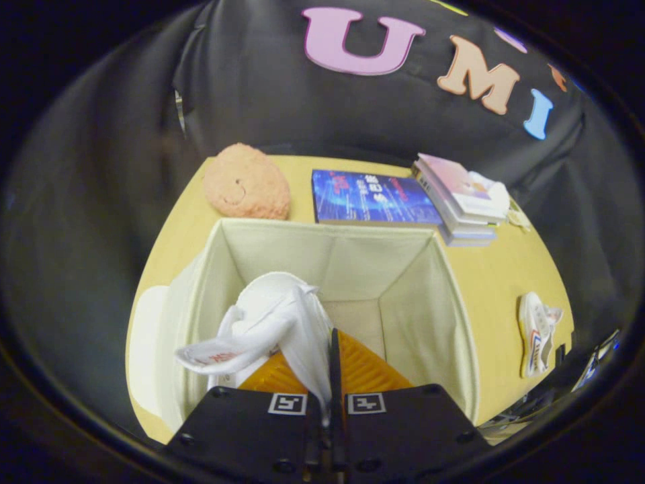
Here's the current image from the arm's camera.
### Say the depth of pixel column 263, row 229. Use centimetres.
18.3 cm

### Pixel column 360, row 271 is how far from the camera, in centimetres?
23.6 cm

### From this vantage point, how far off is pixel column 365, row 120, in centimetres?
55.4 cm

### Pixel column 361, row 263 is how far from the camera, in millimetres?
224 mm

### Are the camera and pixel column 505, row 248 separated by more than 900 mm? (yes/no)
No

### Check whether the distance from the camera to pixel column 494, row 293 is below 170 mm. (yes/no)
No

